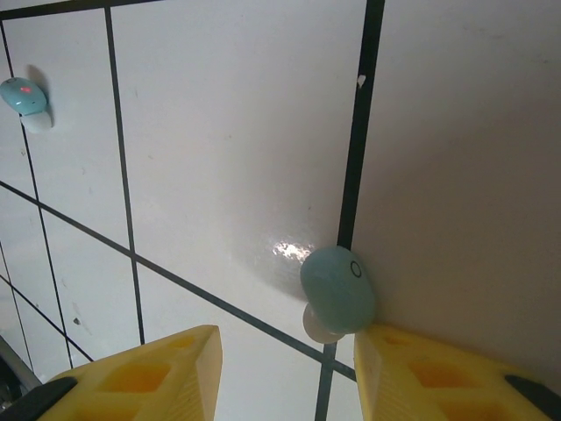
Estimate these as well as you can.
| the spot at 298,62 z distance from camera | 8.3cm |
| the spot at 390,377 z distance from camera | 6.5cm |
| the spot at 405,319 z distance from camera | 8.3cm |
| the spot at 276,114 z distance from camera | 9.1cm |
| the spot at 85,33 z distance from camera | 13.3cm |
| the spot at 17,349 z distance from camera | 34.6cm |
